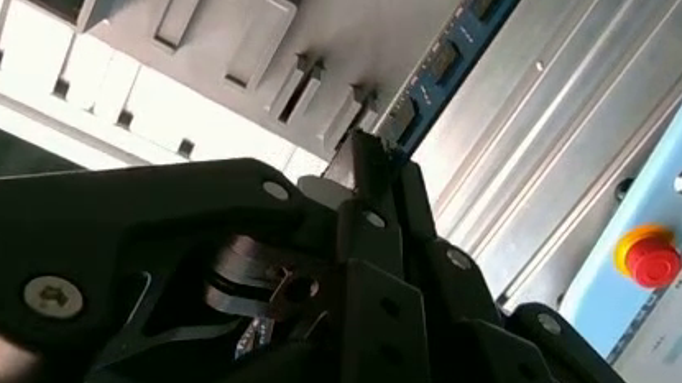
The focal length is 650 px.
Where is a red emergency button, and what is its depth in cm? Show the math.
Location: (646, 255)
Edge pixels: (636, 230), (660, 288)
Apparent size = sqrt((660 - 636)**2 + (288 - 230)**2) = 63 px
True size ~ 3.6 cm
Depth = focal length * true size / apparent size = 650 * 3.6 / 63 = 37.1 cm
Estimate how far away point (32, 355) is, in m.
0.07
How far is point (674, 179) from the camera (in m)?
0.36
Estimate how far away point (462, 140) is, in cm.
39.5
